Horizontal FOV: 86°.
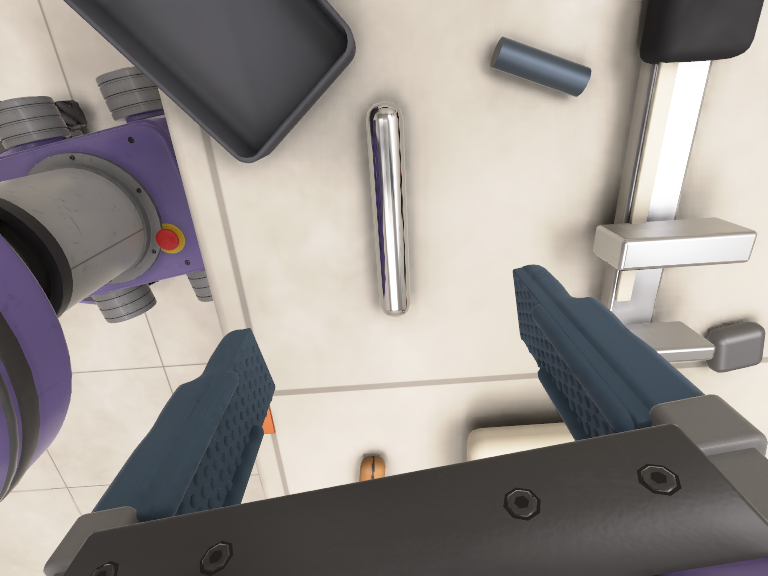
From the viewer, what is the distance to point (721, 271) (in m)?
0.302

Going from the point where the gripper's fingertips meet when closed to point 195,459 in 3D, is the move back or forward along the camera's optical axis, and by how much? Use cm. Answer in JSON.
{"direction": "back", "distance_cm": 5.6}

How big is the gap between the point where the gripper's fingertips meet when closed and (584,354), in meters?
0.073

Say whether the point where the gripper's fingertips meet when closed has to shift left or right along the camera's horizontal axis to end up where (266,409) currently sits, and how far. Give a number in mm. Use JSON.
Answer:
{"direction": "left", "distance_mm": 43}

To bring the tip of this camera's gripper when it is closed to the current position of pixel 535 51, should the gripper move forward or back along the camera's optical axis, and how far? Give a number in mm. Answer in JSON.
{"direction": "forward", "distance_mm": 76}

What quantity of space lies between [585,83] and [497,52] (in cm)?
5.3

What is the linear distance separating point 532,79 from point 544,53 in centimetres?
1.4

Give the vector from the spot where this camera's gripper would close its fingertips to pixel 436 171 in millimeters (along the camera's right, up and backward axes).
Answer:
(33, 91, -114)

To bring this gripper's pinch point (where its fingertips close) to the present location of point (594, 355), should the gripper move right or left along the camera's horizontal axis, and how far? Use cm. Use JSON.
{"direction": "right", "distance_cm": 4.6}

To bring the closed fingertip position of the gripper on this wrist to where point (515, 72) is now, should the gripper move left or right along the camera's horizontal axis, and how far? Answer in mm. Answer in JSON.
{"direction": "right", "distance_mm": 73}

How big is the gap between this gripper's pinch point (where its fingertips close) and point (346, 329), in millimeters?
164

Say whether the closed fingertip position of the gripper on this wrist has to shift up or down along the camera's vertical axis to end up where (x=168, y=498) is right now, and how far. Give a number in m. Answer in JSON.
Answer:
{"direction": "down", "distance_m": 0.028}

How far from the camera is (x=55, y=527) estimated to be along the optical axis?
145.9cm

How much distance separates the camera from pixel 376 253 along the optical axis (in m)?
0.275

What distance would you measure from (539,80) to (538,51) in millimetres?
15

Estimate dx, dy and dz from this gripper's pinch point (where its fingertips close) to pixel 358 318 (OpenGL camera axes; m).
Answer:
(-0.020, -0.007, -0.157)

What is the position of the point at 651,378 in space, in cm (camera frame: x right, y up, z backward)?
(5.3, -1.8, -8.2)

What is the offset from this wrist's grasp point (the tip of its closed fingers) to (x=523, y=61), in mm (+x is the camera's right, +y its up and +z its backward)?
(76, 141, -76)

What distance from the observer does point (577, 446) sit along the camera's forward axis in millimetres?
61

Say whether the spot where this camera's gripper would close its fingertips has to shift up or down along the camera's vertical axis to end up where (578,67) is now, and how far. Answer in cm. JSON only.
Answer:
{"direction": "up", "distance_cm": 14.0}
